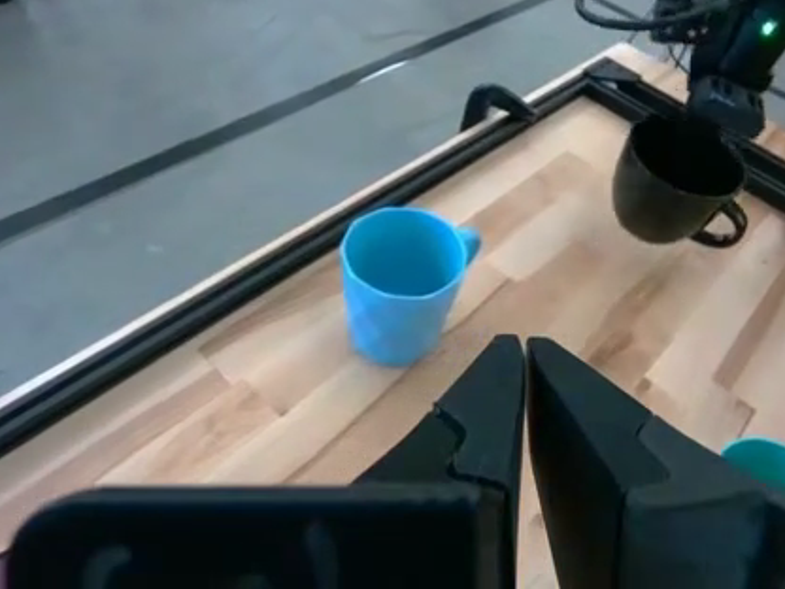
To shift a digital zoom from framing the green cup to framing the light-blue mug at <408, 252>, which horizontal direction must the view pan in the image, left or right?
=> Left
If you packed items into a bag while scanning the picture left to right, would the light-blue mug at <408, 252> go in after the green cup?
=> No
Which would a lidar pulse from the camera bounce back from later: the black mug at <680, 142> or the green cup?
=> The black mug
Would the lens need a shorter focus distance for the black mug at <680, 142> than for the green cup?
=> No
Relative to the black mug at <680, 142>, is the camera's pointing error a leftward one?
=> Yes
